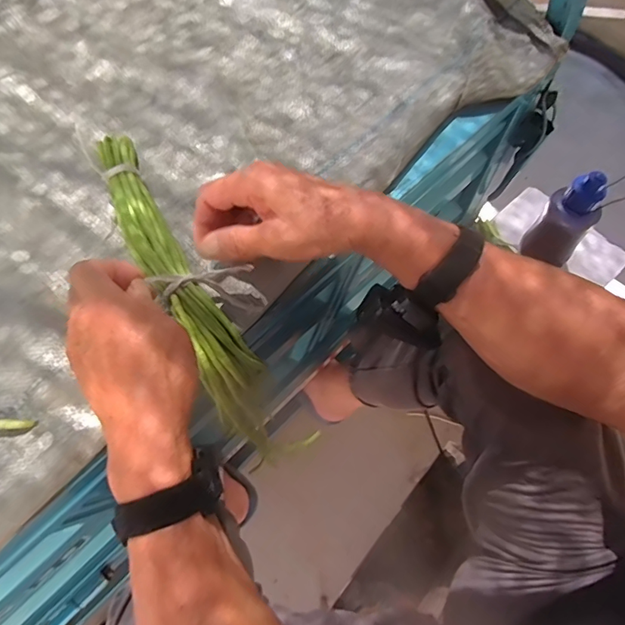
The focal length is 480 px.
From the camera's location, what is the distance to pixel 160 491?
287mm

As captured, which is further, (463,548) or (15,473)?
(463,548)

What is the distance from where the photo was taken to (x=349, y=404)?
785mm

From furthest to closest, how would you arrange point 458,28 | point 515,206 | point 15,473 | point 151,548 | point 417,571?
point 515,206 > point 417,571 > point 458,28 > point 15,473 > point 151,548

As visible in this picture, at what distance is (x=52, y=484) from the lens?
0.356 metres

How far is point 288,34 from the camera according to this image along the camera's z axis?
22.15 inches

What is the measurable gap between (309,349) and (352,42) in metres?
0.387

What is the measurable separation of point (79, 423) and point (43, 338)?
79mm

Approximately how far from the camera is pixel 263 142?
490mm

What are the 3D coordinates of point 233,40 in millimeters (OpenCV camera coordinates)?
(-92, -317, 563)

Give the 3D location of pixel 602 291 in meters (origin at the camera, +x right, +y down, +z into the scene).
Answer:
(0.216, -0.015, 0.347)

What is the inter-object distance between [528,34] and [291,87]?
28.6 centimetres

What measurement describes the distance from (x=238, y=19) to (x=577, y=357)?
0.532 meters

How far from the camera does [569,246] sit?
0.904 meters

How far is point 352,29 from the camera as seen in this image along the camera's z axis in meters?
0.566

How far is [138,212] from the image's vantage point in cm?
43.2

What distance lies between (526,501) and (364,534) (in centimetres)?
68.1

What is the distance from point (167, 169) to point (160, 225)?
0.271ft

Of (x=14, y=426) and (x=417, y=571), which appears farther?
(x=417, y=571)

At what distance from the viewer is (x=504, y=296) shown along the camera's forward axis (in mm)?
344

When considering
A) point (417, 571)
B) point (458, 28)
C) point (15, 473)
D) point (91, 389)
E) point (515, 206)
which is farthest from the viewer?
point (515, 206)

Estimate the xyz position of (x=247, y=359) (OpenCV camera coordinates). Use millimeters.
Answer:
(-56, 41, 416)
